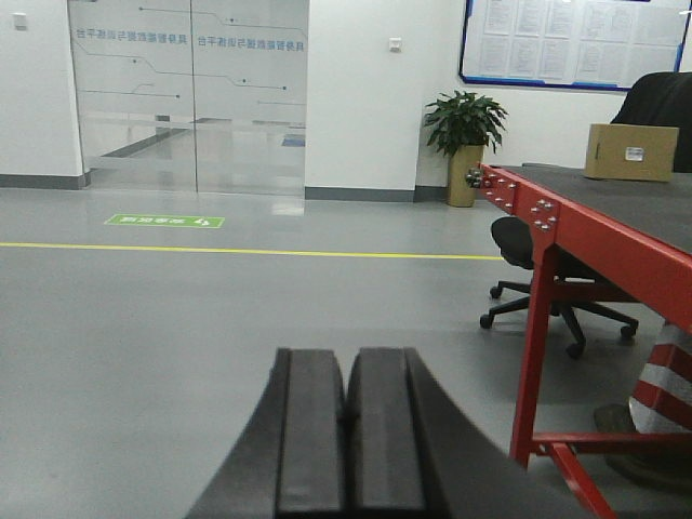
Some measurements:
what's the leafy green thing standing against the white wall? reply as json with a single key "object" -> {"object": "potted plant"}
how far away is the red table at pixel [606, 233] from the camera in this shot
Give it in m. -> 1.01 m.
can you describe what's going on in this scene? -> it's a wide indoor space with a shiny grey floor, a yellow line across it and frosted glass panels at the back. on the right there's a red-framed workbench, with an office chair and other items around it. dark gripper fingers poke in from the bottom, and nobody is in view.
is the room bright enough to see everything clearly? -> yes, the room is evenly and brightly lit, so most things are easy to make out.
